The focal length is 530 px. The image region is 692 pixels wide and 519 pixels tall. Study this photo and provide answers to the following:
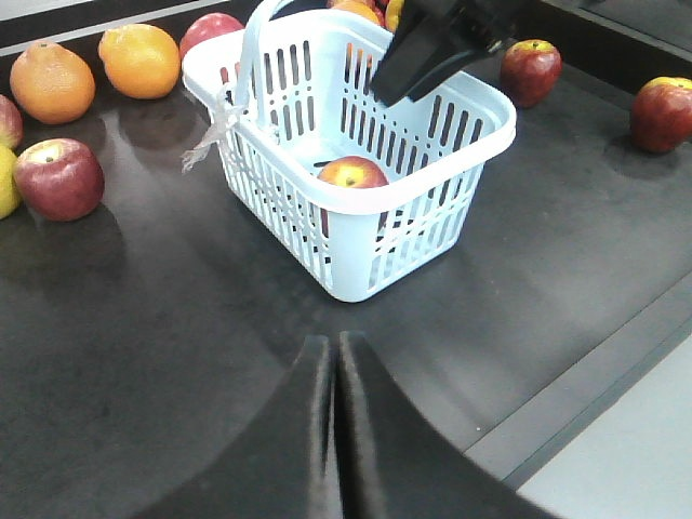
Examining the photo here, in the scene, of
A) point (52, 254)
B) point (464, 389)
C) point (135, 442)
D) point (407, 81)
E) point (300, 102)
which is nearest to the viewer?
point (407, 81)

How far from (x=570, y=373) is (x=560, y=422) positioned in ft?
0.149

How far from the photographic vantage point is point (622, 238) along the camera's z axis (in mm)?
532

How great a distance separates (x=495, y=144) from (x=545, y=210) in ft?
0.643

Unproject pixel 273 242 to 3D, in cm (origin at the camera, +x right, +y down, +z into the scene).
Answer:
(-5.8, -0.1, 52.8)

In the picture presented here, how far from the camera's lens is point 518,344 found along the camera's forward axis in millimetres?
445

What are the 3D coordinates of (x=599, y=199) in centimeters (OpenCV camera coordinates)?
(29.0, -4.9, 57.4)

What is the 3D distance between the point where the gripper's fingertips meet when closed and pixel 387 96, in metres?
0.278

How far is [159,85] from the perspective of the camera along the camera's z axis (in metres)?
0.685

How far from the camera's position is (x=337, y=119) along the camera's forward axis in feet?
1.996

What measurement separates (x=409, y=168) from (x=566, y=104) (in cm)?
29.5

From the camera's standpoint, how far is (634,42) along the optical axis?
27.80 inches

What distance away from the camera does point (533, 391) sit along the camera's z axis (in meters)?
0.413

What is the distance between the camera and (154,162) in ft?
2.035

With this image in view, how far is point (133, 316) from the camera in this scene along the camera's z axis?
466 millimetres

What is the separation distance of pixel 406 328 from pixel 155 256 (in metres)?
0.250

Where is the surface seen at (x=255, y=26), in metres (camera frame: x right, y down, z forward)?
(-0.050, -0.145, 0.353)

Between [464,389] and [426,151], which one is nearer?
[464,389]

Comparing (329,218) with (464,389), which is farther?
(464,389)

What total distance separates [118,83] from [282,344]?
43.2cm

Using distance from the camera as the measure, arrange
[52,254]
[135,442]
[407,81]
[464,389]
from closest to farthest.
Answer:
[407,81]
[135,442]
[464,389]
[52,254]

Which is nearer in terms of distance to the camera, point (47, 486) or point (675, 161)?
point (47, 486)

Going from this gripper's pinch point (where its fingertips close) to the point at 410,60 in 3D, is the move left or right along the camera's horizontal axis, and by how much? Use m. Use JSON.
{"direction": "right", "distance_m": 0.051}

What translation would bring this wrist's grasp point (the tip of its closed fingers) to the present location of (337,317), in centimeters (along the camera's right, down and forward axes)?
(0.6, 3.5, 34.5)

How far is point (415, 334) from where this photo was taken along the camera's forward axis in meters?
0.452

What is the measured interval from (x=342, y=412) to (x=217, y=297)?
1.306ft

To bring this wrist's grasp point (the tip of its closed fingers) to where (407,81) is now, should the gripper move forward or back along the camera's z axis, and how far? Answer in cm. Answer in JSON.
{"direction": "forward", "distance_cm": 23.1}
